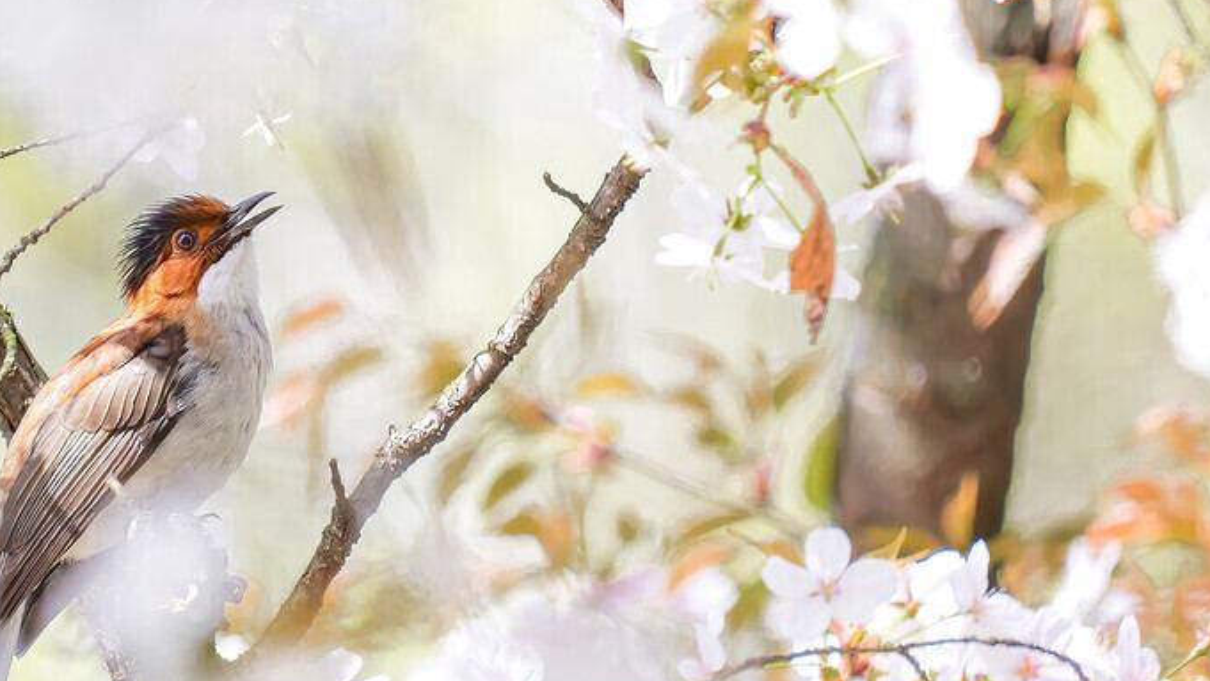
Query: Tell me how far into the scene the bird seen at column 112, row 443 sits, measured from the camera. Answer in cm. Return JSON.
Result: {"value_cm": 55.0}
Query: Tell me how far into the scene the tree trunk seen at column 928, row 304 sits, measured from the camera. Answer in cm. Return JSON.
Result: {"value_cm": 66.6}
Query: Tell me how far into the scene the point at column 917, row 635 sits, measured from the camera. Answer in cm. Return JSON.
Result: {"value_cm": 50.9}
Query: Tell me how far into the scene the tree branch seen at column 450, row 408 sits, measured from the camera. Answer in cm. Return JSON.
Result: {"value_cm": 45.7}
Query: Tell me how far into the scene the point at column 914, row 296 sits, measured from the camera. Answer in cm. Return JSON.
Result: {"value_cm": 66.7}
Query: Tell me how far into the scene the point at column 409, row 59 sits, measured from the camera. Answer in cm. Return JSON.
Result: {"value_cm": 59.1}
